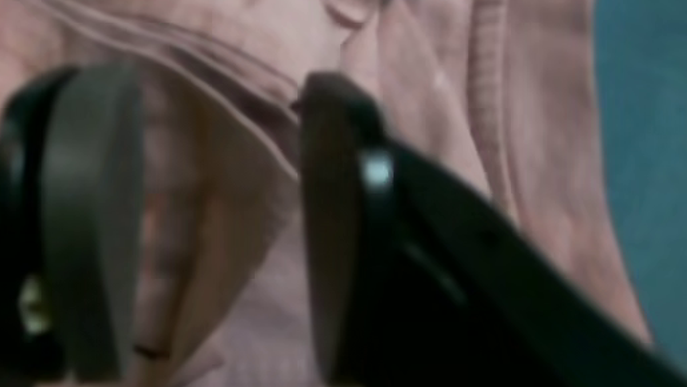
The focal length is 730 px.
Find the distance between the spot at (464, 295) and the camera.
7.8 centimetres

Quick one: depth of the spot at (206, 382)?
18.8 centimetres

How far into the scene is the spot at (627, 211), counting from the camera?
19.5 centimetres

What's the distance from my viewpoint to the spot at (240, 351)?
18.4 centimetres

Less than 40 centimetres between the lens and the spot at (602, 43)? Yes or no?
yes

